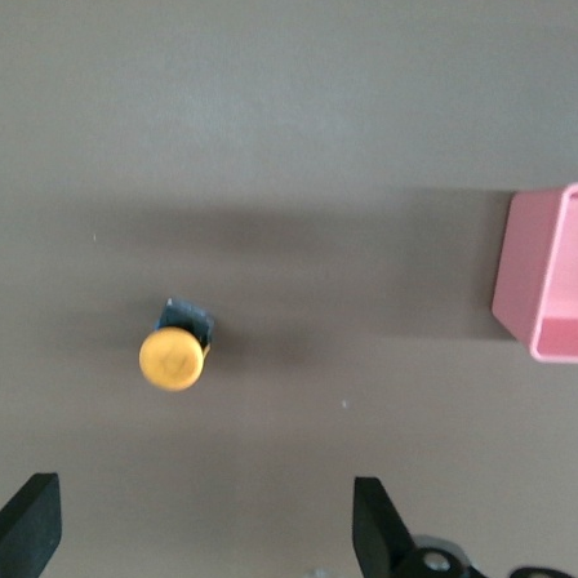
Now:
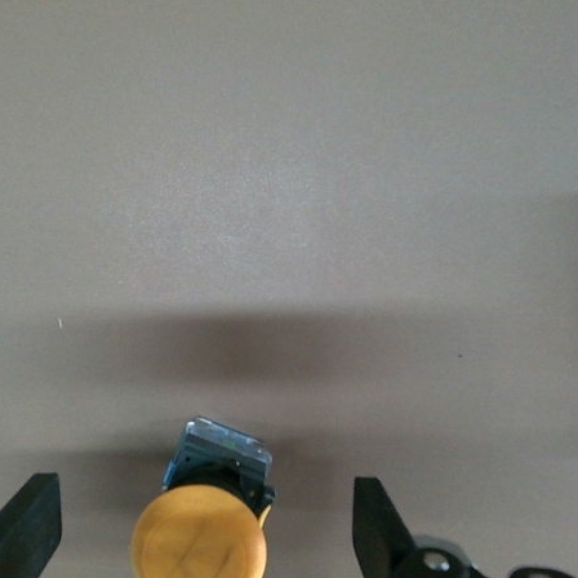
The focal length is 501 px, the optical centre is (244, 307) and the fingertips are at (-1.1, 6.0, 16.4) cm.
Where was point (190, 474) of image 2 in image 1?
[168, 325]
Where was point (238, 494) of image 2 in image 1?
[193, 336]
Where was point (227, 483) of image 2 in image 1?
[188, 330]
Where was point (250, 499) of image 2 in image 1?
[199, 339]
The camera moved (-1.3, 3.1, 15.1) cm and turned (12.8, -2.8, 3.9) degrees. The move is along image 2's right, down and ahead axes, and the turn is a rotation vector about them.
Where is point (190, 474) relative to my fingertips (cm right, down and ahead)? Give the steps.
Match in image 1: (168, 325)
Lens distortion: small, but the point shifts too little to triangulate reliably
Estimated depth ≈ 16.8 cm
Right of the camera = (x − centre x) × depth / focal length = (190 − 244) × 16.8 / 501 = -1.8 cm
Down from the camera = (y − centre y) × depth / focal length = (474 − 307) × 16.8 / 501 = 5.6 cm
Offset = (right, down, depth) − fingertips = (-1.8, 5.6, 16.8) − (-1.1, 6.0, 16.4) = (-0.7, -0.4, 0.4) cm
Would closing now pinch that exact spot? yes
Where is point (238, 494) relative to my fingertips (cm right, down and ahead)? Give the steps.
Match in image 1: (193, 336)
Lens distortion: small, but the point shifts too little to triangulate reliably
Estimated depth ≈ 14.7 cm
Right of the camera = (x − centre x) × depth / focal length = (238 − 244) × 14.7 / 501 = -0.2 cm
Down from the camera = (y − centre y) × depth / focal length = (494 − 307) × 14.7 / 501 = 5.5 cm
Offset = (right, down, depth) − fingertips = (-0.2, 5.5, 14.7) − (-1.1, 6.0, 16.4) = (0.9, -0.5, -1.7) cm
Would closing now pinch that exact spot? yes
